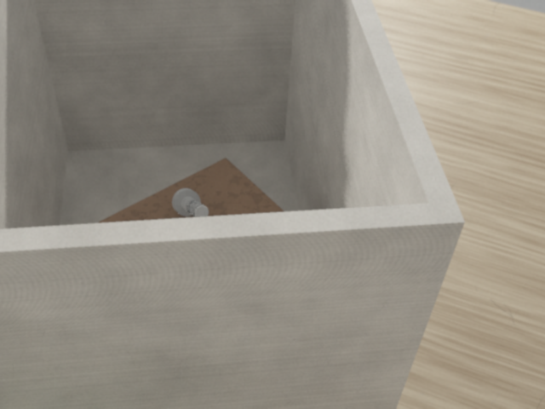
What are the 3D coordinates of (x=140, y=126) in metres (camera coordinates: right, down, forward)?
(-0.107, -0.063, 0.561)

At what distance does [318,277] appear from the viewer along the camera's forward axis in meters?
0.251

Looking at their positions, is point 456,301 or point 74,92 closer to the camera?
point 456,301

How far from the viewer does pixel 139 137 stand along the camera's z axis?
0.569 meters

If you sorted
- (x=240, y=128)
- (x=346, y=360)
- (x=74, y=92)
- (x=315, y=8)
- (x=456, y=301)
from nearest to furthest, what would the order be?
(x=346, y=360) → (x=315, y=8) → (x=456, y=301) → (x=74, y=92) → (x=240, y=128)

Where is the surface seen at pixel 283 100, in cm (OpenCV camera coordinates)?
(0.9, -8.4, 56.0)

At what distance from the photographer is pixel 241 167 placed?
0.566 metres

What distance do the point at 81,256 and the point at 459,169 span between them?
1.370 ft

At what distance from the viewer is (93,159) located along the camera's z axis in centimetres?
56.4

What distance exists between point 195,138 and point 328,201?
0.631 feet

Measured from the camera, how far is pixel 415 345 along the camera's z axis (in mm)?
294

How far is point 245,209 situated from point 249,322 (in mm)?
142

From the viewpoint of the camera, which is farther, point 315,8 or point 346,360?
point 315,8

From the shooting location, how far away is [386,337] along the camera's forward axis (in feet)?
0.942

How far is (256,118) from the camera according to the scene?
570mm

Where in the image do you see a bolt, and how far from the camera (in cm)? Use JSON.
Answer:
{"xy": [189, 204], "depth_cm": 37.8}

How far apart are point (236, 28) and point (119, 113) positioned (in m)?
0.118

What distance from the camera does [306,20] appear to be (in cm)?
45.8
